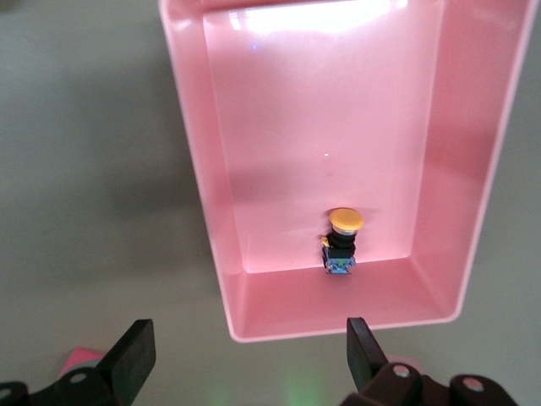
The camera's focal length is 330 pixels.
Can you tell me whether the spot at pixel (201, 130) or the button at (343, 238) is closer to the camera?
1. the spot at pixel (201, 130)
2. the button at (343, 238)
1
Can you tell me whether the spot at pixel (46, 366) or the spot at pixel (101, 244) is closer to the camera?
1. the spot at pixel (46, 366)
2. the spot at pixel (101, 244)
2
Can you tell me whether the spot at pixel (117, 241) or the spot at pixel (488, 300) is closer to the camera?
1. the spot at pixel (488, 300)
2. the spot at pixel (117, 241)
2
